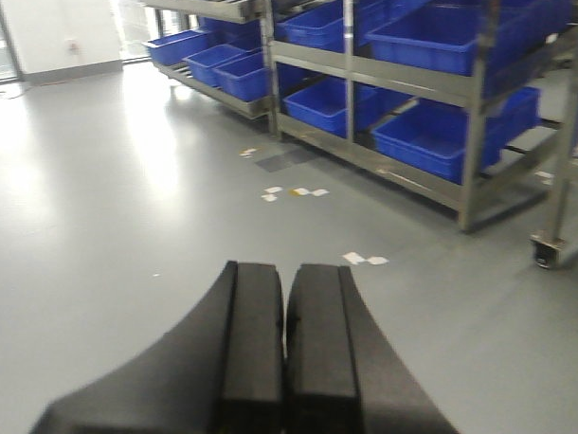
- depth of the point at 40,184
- 239.7 cm
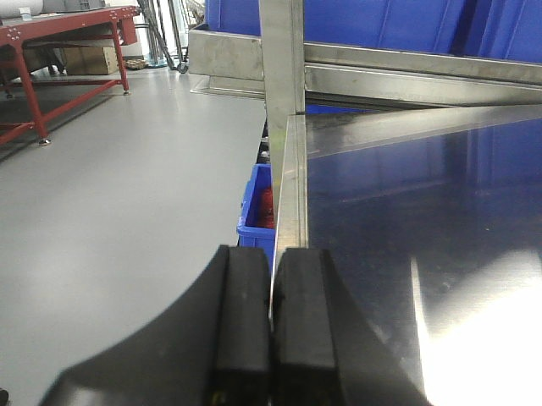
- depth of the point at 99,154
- 251.4 cm
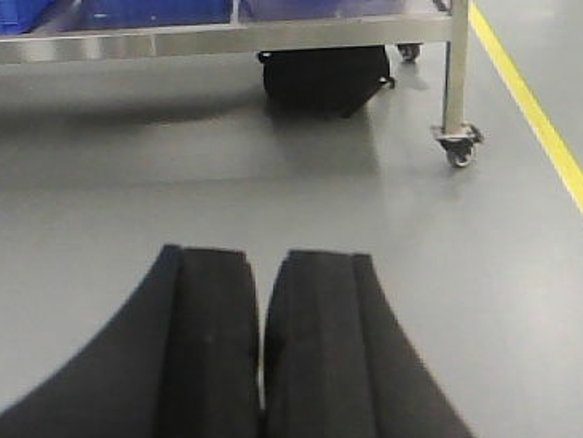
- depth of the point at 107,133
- 217.6 cm
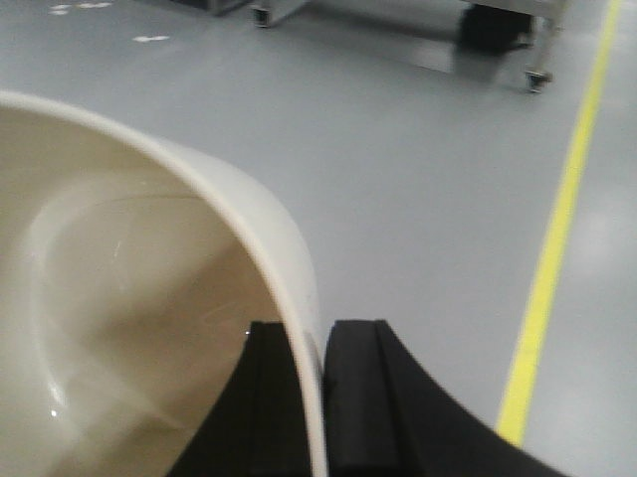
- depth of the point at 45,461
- 16.7 cm
